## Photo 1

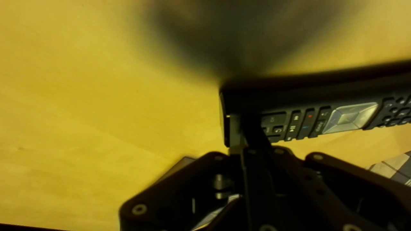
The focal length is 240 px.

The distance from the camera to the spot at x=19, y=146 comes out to 20.5 centimeters.
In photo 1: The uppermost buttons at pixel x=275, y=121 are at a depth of 17.1 centimeters.
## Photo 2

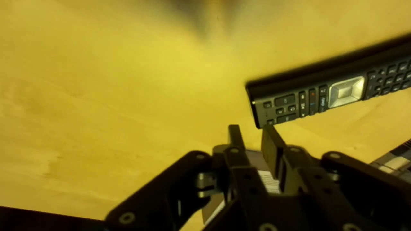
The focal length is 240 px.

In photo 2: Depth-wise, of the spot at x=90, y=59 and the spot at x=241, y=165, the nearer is the spot at x=241, y=165.
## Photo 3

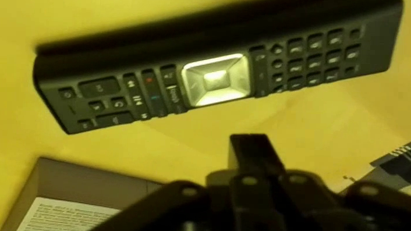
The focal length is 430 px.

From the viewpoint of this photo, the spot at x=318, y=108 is 30.4 centimeters away.
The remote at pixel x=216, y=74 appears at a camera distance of 22.5 centimeters.
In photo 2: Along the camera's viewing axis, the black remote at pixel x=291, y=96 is 23.6 centimeters out.
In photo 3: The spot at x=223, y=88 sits 23.3 centimeters from the camera.
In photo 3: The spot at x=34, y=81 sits 21.6 centimeters from the camera.
